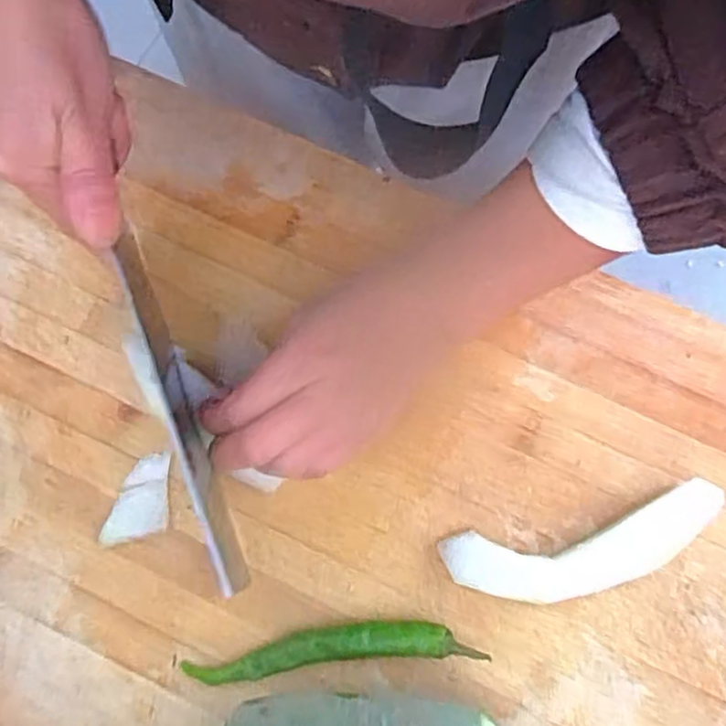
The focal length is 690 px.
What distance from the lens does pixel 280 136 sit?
0.387 meters

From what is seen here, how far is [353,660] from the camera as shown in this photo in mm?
330

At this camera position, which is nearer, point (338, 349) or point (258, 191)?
point (338, 349)

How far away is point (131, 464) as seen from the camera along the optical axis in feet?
1.137

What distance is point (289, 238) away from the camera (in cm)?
36.8

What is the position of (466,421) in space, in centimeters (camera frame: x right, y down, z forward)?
(5.3, 3.0, 35.2)

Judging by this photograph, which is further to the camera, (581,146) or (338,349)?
(338,349)

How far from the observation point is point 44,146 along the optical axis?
26.4cm

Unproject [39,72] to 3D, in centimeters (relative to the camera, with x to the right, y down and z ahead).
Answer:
(-12.0, -10.8, 25.7)

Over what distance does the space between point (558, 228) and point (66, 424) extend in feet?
0.832

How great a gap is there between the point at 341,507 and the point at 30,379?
0.561ft

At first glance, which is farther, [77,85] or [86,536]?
[86,536]

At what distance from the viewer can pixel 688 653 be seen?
1.074 ft

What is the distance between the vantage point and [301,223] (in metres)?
0.370

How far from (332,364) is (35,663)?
0.204m

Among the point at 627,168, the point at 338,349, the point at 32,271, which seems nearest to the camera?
the point at 627,168

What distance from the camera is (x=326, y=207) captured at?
0.373 metres

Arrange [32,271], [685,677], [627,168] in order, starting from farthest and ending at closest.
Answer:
[32,271]
[685,677]
[627,168]

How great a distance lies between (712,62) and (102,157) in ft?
0.705

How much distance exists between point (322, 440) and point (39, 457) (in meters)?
0.153

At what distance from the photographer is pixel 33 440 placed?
0.348 m

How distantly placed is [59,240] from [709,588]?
14.65 inches

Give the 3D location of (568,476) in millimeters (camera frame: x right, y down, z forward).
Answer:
(102, 57, 344)
